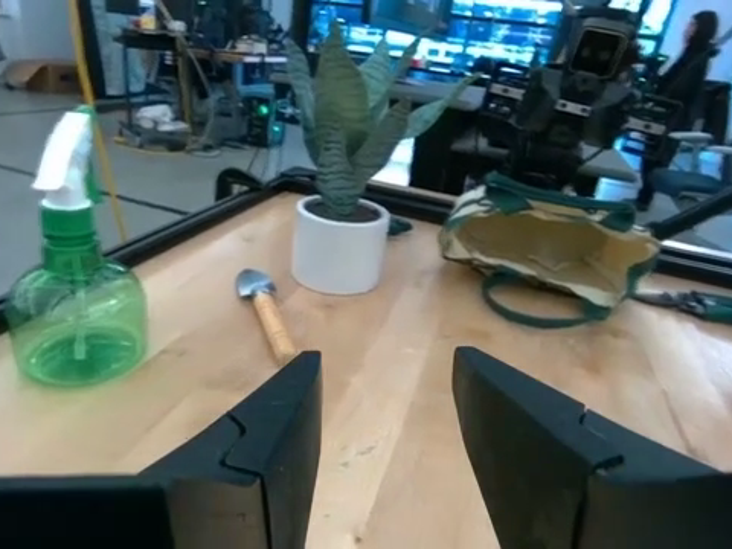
The estimated depth of the surface at (x=186, y=156) from the camera is 416.0 centimeters.
The estimated depth of the surface at (x=362, y=397) from the camera is 35.1 centimeters.
The estimated depth of the surface at (x=237, y=345) from the camera is 38.5 centimeters.
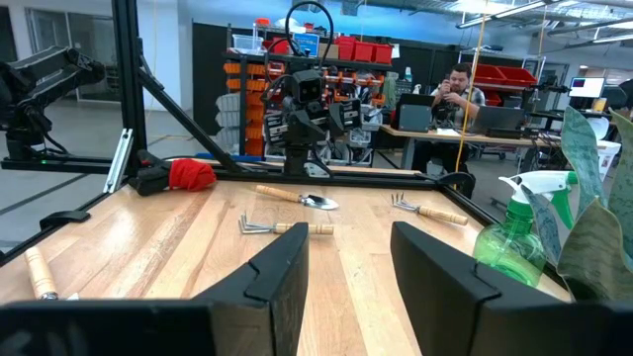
The estimated depth of the surface at (x=471, y=222) from the camera is 63.1 centimeters.
The estimated depth of the surface at (x=56, y=30) from the camera is 484.7 centimeters.
The estimated depth of the surface at (x=282, y=322) from the camera is 6.6 centimeters.
